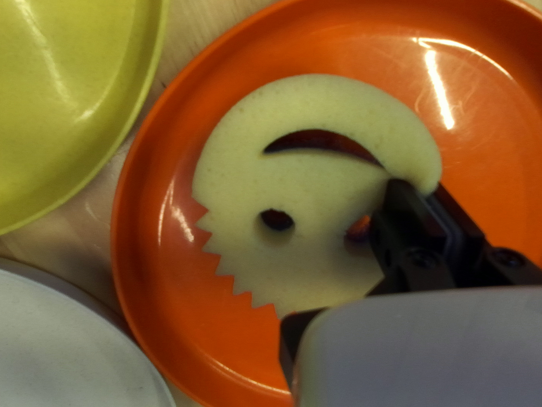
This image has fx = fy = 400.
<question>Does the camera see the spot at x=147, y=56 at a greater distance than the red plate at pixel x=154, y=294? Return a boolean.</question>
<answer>False</answer>
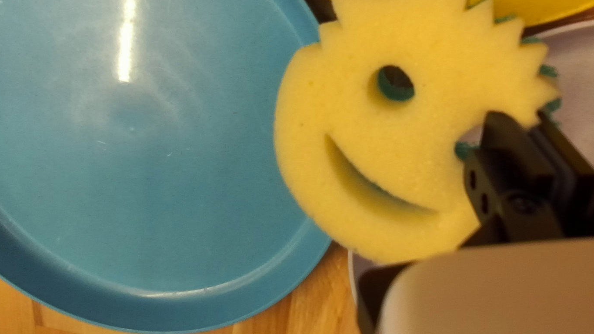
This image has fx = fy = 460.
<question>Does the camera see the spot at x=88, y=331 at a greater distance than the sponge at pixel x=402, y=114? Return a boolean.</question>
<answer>True</answer>
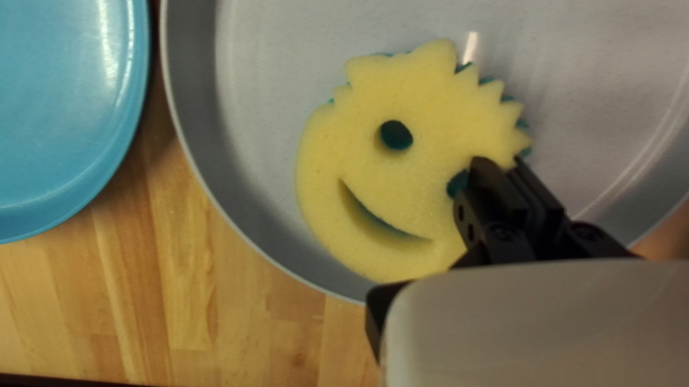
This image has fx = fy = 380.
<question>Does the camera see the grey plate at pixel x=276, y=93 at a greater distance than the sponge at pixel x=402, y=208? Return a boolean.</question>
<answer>True</answer>
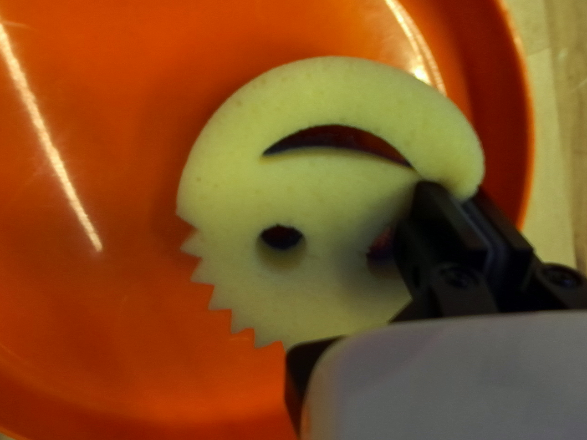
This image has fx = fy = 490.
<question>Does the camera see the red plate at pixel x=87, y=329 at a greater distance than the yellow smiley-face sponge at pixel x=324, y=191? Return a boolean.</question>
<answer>True</answer>
